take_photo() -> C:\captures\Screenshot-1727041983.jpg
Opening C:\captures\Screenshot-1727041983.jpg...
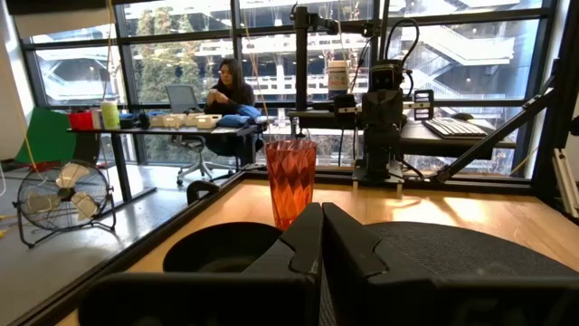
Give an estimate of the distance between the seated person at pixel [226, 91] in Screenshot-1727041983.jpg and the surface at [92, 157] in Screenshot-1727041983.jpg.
about 1.52 m
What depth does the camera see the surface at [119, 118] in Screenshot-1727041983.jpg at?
about 2.43 m
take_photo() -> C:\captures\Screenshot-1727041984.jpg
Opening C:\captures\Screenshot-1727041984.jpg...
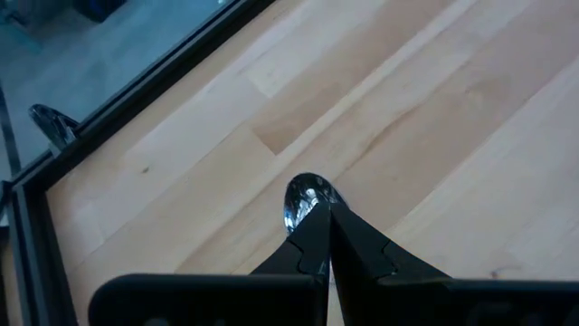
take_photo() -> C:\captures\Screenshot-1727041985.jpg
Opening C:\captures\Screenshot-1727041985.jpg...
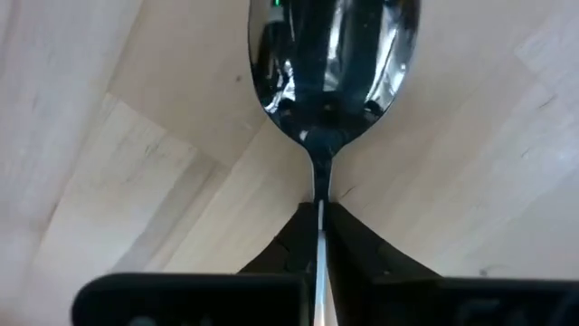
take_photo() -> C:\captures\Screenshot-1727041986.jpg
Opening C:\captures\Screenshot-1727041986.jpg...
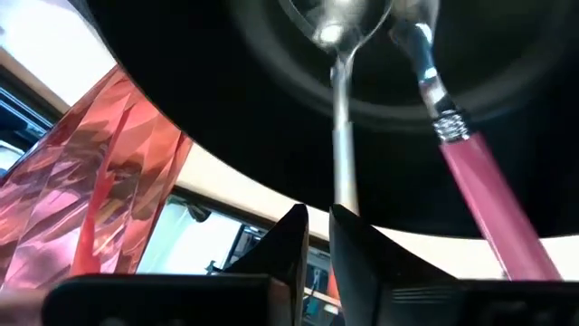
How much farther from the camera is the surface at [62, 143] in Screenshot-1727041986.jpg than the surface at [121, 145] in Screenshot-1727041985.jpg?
0.06 m
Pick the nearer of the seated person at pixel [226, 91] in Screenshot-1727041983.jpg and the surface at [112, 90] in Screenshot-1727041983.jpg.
the seated person at pixel [226, 91] in Screenshot-1727041983.jpg
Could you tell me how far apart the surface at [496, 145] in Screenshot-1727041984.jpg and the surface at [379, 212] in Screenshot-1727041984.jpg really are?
about 0.10 m
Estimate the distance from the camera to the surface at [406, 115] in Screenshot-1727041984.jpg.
about 0.25 m
